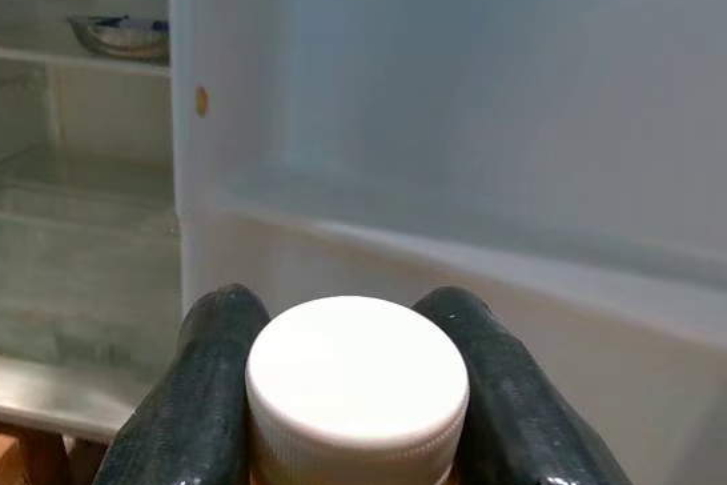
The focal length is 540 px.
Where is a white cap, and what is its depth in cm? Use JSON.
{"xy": [358, 388], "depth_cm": 6.3}
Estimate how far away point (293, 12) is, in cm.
31.1
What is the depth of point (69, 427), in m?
0.665
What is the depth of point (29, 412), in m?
0.670
